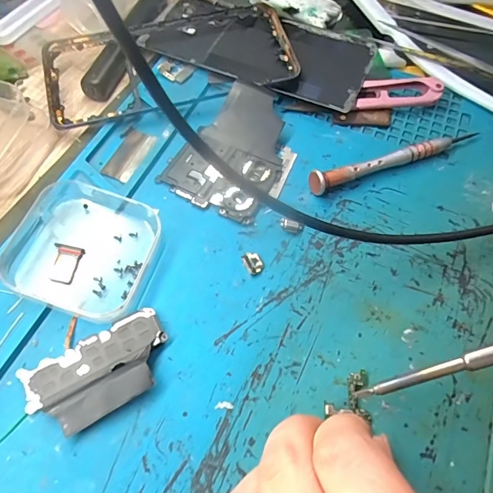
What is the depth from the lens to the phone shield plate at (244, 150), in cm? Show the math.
Edges: (269, 93), (183, 198)
Actual size parallel to the image plane ≈ 8.0 cm
Size in pixels = √((269 − 183)² + (198 − 93)²) = 136 px
Focal length ≈ 410 px
Distance = focal length × actual size ÷ size in pixels = 410 × 8.0 ÷ 136 = 24.1 cm
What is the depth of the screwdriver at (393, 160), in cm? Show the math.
Edges: (310, 188), (477, 134)
Actual size parallel to the image plane ≈ 10.4 cm
Size in pixels = √((477 − 310)² + (188 − 134)²) = 176 px
Distance = focal length × actual size ÷ size in pixels = 410 × 10.4 ÷ 176 = 24.2 cm
